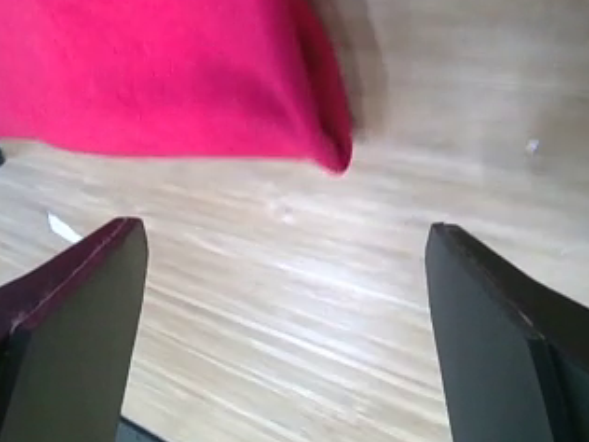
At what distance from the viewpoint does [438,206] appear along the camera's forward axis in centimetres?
17.8

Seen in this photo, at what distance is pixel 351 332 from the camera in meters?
0.236

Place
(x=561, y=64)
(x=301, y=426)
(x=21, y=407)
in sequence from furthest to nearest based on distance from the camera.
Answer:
(x=301, y=426), (x=561, y=64), (x=21, y=407)

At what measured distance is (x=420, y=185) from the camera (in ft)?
0.586

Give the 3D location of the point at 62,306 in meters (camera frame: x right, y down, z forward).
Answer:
(-0.031, 0.011, 0.099)

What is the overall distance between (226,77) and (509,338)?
105 millimetres

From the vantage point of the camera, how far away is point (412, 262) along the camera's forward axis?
19.7 cm

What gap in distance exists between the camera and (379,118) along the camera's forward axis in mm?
174

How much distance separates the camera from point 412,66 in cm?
15.9

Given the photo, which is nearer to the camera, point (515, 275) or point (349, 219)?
point (515, 275)

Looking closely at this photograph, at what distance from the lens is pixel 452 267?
0.129 meters

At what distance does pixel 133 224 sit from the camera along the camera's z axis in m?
0.142

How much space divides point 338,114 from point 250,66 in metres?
0.024

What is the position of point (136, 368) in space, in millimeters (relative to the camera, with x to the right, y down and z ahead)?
(-80, 74, 378)

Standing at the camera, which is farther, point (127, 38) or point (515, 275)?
point (127, 38)

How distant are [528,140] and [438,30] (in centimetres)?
3.0

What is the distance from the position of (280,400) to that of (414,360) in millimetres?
87

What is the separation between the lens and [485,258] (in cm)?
12.1

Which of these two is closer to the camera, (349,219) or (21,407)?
(21,407)

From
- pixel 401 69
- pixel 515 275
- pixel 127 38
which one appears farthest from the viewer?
pixel 127 38

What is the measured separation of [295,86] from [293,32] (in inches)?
0.48

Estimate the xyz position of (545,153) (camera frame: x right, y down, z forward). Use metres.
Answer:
(0.052, -0.014, 0.151)

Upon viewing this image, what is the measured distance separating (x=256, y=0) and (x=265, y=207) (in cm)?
8.4
